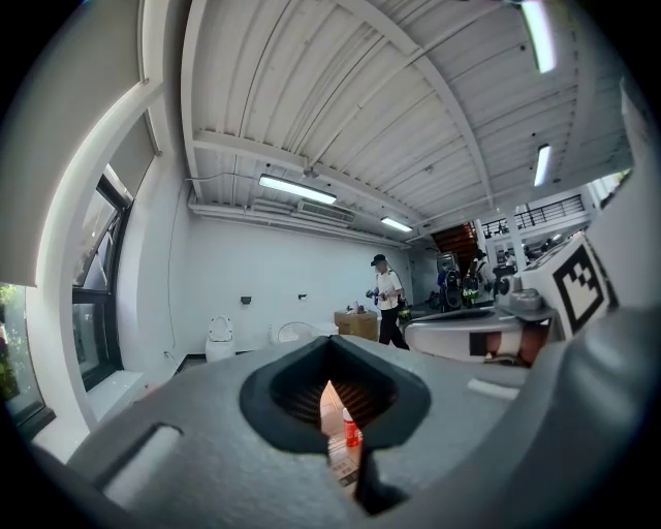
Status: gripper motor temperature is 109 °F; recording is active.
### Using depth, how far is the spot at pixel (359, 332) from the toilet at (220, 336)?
That's roughly 257 centimeters.

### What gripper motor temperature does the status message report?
109 °F

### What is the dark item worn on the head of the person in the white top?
A dark cap

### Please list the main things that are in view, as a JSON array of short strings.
["person", "cardboard box", "toilet", "window", "black-and-white square marker", "small red object", "white wall"]

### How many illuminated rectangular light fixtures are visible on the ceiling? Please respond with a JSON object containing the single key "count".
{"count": 4}

